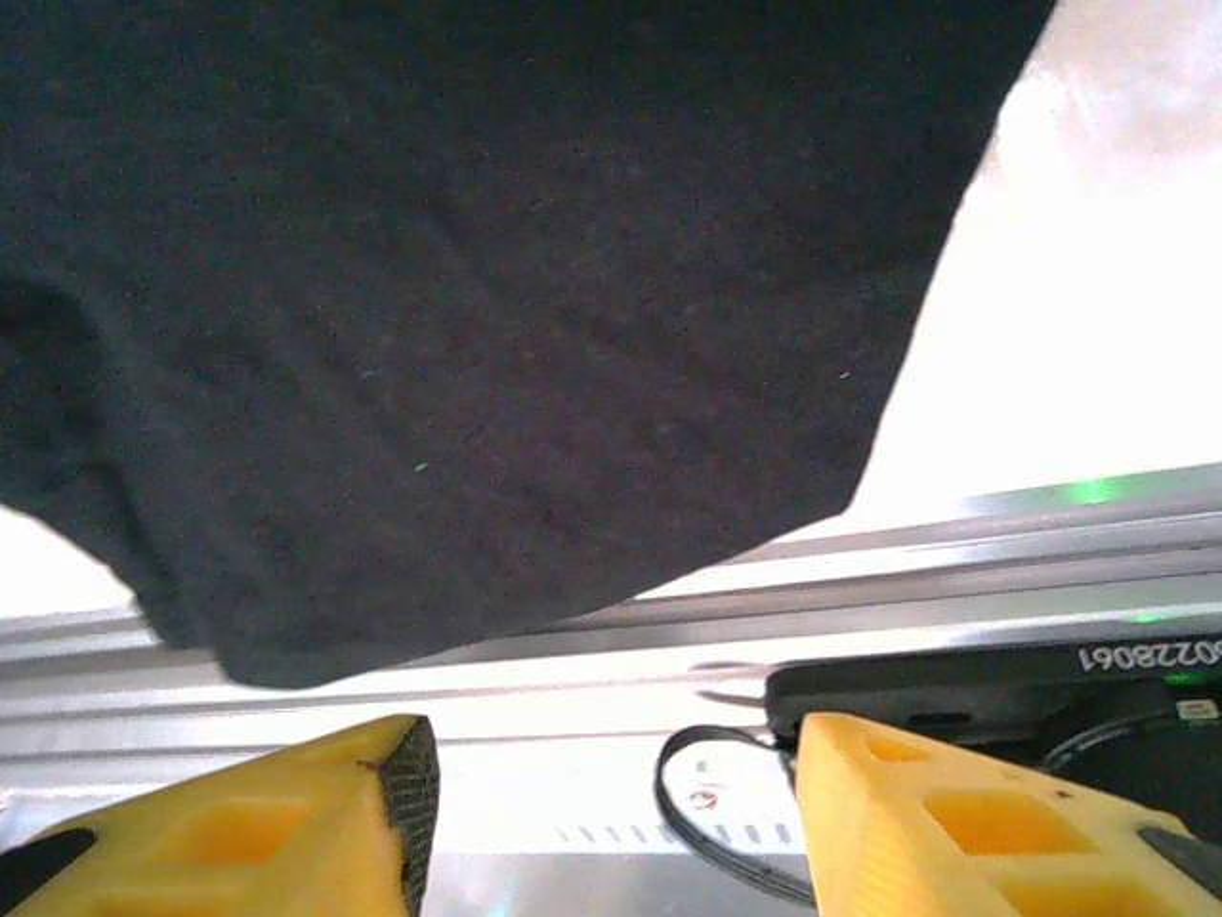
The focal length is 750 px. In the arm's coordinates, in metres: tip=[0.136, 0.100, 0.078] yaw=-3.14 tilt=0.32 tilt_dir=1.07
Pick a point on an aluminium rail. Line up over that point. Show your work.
Aluminium rail: at (650, 625)
Going straight down, the gripper lands at: (672, 401)
Error right in the picture ≈ -0.002 m
Error up in the picture ≈ -0.074 m
Picture right, in the arm's axes = (cos(yaw), sin(yaw)) = (cos(-3.14), sin(-3.14)) = (-1.000, -0.002)
Picture up, in the arm's axes = (-sin(yaw), cos(yaw)) = (0.002, -1.000)
Move = error right × picture right + error up × picture up = -0.002 × (-1.000, -0.002) + (-0.074) × (0.002, -1.000) = (0.002, 0.074) m
Target = tip + move = (0.136, 0.100) + (0.002, 0.074) = (0.138, 0.174) m
Distance to move = √(0.002² + 0.074²) = 0.074 m
Already lined up (within 0.02 m)? 0.074 ≥ 0.02, so no
